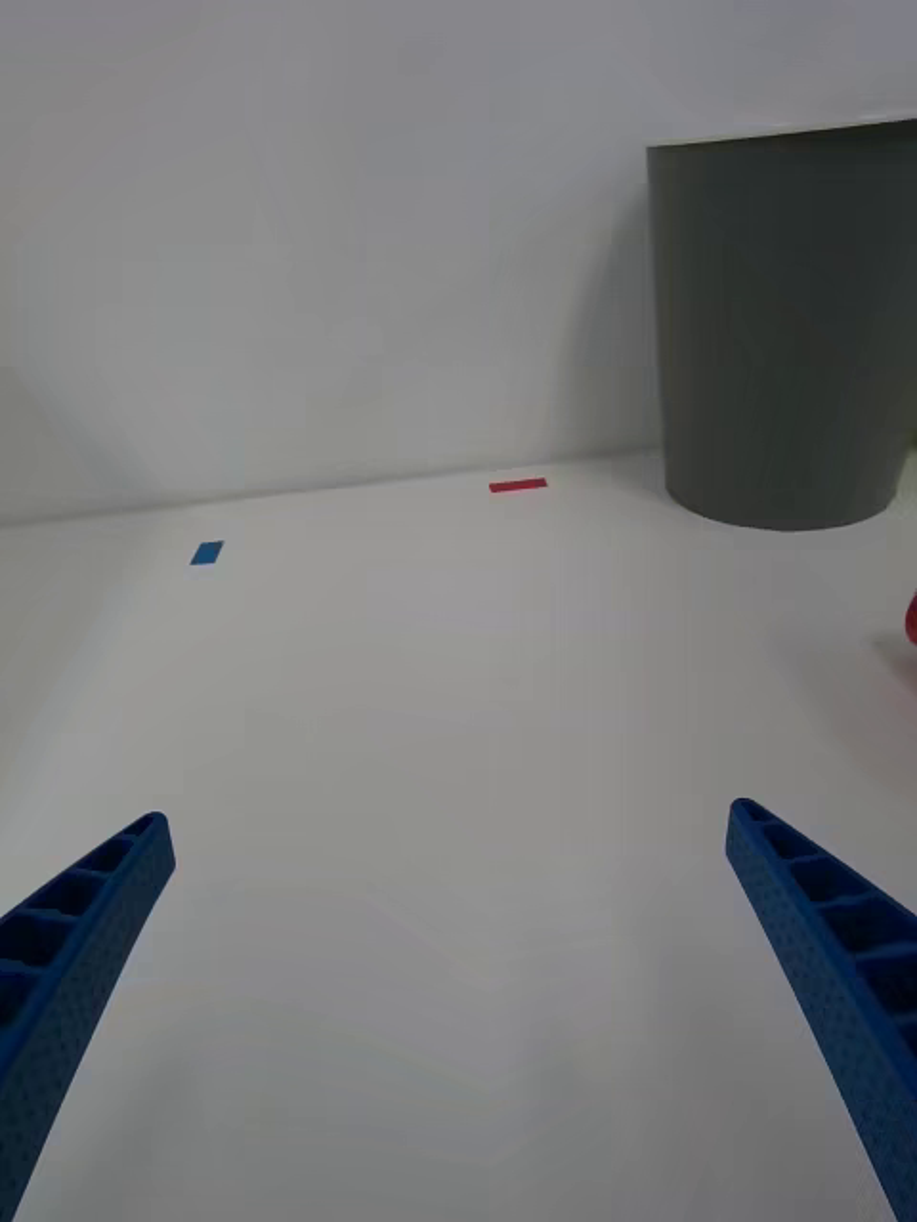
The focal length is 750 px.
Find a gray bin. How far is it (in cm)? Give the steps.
Pixel: (788, 308)
Opposite edges: (781, 134), (804, 528)
Apparent span = √((804 − 781)² + (528 − 134)²) = 395 px
Actual span ≈ 23.2 cm
Depth = focal length × actual span / apparent span = 750 × 23.2 / 395 = 44.1 cm
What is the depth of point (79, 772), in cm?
35.5
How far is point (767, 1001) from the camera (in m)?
0.232
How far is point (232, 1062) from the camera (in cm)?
23.0
